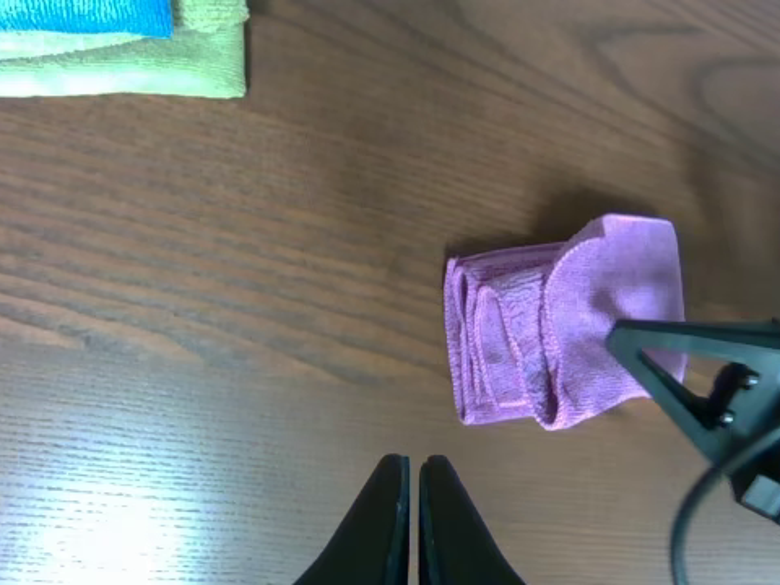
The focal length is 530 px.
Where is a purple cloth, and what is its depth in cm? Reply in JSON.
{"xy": [535, 298], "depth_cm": 29.2}
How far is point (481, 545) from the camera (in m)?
0.062
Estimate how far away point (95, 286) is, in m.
0.271
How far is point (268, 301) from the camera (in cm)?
29.6
